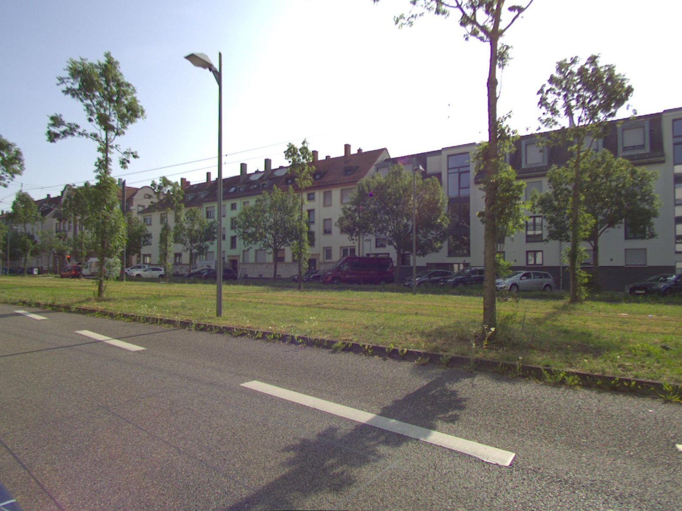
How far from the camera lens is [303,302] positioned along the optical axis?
15.4 metres

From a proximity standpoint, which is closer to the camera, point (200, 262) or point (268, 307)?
point (268, 307)

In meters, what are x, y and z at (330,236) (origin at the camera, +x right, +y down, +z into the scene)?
(-1.17, -1.99, 47.49)

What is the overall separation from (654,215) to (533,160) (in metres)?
12.8

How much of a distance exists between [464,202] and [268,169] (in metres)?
29.1

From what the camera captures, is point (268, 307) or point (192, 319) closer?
point (192, 319)

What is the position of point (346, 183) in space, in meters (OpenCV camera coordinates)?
(0.52, -7.58, 45.93)

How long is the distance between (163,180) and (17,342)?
23.9m

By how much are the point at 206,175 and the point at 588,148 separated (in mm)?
58479

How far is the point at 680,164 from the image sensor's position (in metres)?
31.8

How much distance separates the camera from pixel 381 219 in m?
35.9

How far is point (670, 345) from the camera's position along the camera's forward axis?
6.79m

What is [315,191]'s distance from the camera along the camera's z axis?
48731 millimetres

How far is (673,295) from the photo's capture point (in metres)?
22.1

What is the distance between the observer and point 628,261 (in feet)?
109

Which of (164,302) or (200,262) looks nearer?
(164,302)

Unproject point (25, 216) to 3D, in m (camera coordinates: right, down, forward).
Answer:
(-35.05, -4.24, 44.84)

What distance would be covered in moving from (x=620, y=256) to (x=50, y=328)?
36424mm

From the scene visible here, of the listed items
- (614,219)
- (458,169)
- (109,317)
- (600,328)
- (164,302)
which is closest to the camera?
(600,328)

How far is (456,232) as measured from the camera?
40160 millimetres

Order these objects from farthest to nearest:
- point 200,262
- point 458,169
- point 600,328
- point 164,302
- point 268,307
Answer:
point 200,262 > point 458,169 > point 164,302 > point 268,307 > point 600,328

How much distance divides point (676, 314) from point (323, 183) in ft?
127

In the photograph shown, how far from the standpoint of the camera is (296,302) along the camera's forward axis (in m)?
15.3
